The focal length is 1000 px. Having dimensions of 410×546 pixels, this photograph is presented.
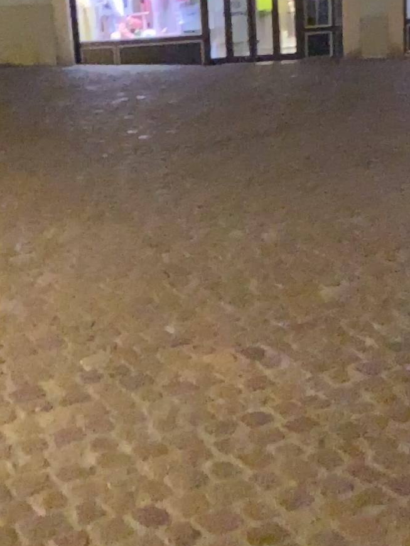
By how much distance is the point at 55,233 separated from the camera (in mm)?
4603

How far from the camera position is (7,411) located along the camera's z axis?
2.97 m

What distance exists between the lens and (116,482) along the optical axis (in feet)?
8.49

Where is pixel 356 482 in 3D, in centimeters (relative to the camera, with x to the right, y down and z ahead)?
(39, 54, 256)

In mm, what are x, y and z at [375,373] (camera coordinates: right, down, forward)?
(545, 324, 3177)

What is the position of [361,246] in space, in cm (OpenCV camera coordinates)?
(69, -11, 438)

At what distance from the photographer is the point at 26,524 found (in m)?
2.40

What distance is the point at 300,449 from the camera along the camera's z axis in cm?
273

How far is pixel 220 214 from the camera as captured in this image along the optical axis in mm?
4876

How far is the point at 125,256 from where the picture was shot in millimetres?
4292

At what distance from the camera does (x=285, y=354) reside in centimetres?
333

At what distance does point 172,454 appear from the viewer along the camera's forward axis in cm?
273
